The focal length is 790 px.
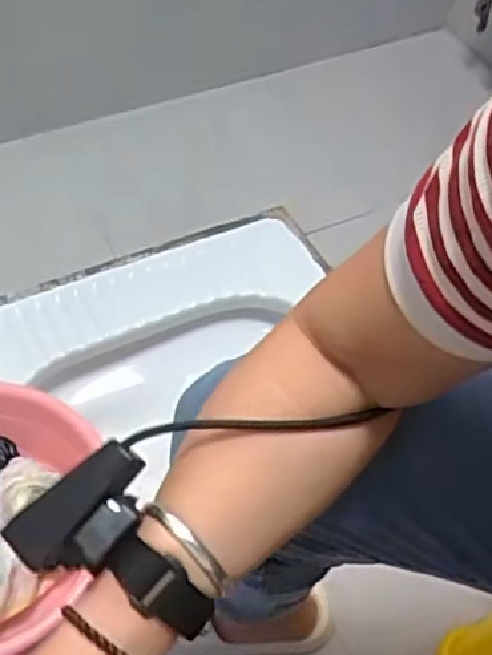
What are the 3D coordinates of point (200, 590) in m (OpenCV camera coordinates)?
(-0.021, 0.123, 0.361)

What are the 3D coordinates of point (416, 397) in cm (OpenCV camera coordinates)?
(8.4, 3.5, 39.0)

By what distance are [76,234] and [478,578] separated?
1.022m

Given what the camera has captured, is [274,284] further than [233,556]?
Yes

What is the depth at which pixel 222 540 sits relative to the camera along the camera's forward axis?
366 millimetres

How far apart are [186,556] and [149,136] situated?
3.550 feet

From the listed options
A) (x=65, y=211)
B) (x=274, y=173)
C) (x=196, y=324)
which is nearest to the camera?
(x=196, y=324)

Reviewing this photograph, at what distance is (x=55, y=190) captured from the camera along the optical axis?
1290mm

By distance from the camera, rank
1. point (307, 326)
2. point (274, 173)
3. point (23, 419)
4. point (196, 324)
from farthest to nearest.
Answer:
point (274, 173) > point (196, 324) > point (23, 419) > point (307, 326)

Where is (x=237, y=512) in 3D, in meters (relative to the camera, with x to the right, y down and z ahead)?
(-0.004, 0.087, 0.368)

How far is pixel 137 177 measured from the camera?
1.375 m

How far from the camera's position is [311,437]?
1.241ft

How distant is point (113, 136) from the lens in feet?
4.265

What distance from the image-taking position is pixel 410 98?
1.582m

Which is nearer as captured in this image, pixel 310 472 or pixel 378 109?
pixel 310 472

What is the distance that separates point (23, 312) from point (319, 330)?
728 millimetres

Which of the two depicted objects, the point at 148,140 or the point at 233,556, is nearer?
the point at 233,556

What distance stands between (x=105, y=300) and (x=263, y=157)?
0.555 metres

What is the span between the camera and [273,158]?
4.969ft

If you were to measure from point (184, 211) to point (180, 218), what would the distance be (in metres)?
0.014

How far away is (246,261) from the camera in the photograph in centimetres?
113.0

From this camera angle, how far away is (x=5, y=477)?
2.637ft

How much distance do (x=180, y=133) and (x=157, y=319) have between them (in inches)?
16.97
